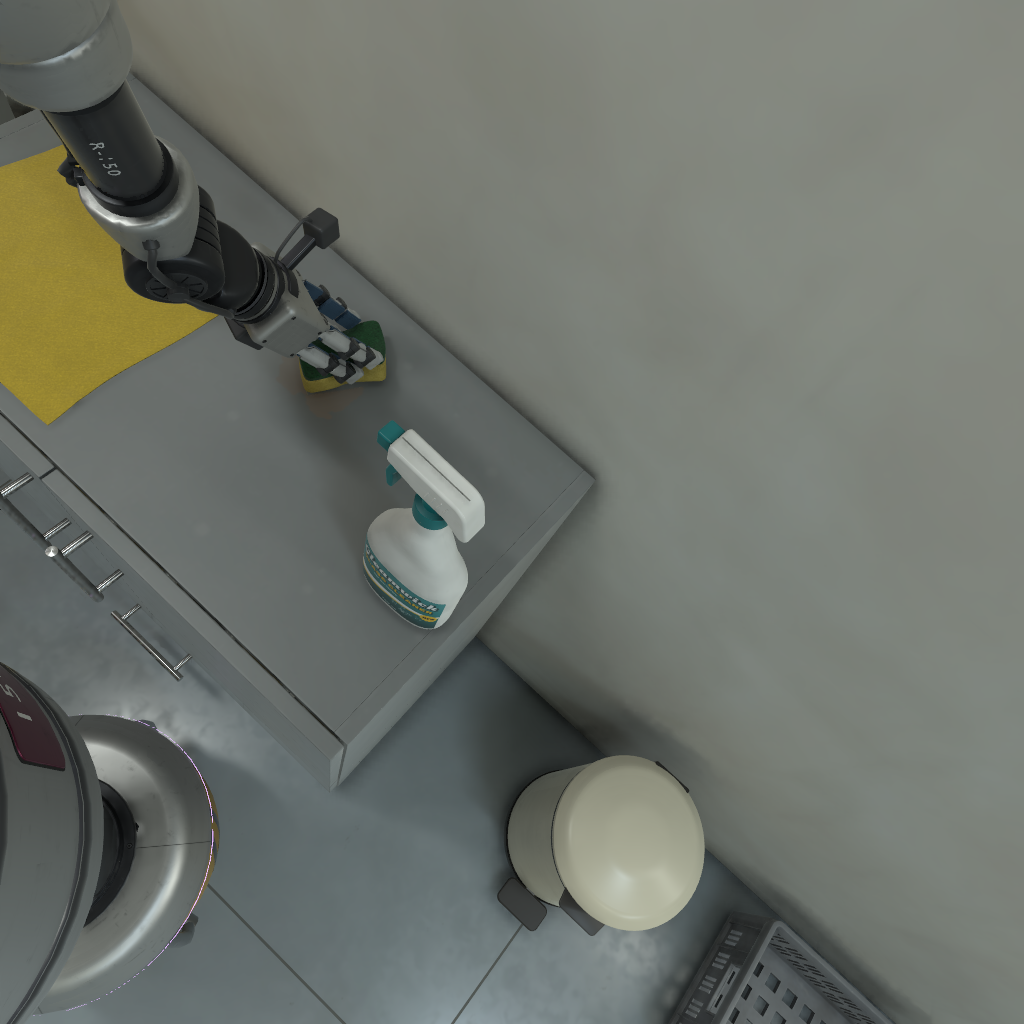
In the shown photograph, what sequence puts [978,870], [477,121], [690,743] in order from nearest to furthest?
[477,121]
[978,870]
[690,743]

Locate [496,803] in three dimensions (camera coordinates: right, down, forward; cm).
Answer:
(-3.1, 58.0, 145.2)

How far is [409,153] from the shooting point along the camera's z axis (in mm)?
701

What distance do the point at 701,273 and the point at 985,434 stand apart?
234mm

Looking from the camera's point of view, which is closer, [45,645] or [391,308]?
[391,308]

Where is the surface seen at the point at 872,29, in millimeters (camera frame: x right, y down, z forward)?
(196, -262, 396)

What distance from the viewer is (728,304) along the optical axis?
57.6cm

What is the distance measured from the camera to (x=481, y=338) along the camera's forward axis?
82.6 centimetres

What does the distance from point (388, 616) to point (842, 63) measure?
57.7 centimetres

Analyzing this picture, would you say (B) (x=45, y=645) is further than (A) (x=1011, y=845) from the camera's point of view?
Yes

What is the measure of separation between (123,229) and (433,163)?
0.31 meters

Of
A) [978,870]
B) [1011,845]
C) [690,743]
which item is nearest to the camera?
[1011,845]

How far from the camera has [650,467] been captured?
78.0cm

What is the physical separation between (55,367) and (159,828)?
60.8 centimetres

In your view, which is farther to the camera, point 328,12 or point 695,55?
point 328,12

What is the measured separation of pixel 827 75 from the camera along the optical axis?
42.4 centimetres

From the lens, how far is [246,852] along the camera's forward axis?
132.3cm

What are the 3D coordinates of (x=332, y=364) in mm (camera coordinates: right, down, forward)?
(-185, -152, 751)

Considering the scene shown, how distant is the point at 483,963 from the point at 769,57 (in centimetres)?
143.9

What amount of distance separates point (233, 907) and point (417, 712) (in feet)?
1.51

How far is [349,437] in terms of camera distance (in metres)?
0.81

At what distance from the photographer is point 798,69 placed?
0.43m

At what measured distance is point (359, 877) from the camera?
1.35 m
